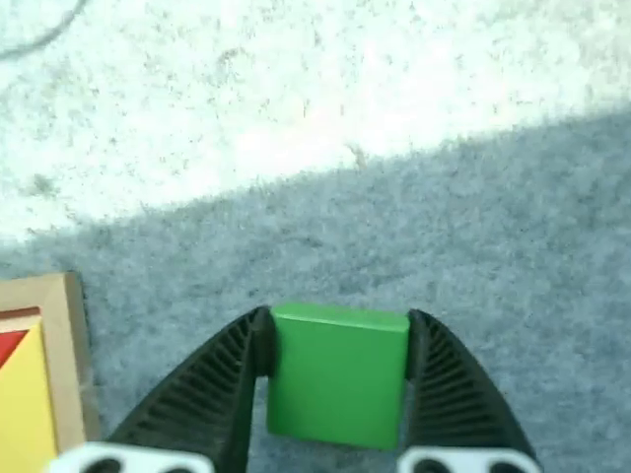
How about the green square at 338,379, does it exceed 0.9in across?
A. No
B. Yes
B.
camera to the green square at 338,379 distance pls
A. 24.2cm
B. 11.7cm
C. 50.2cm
B.
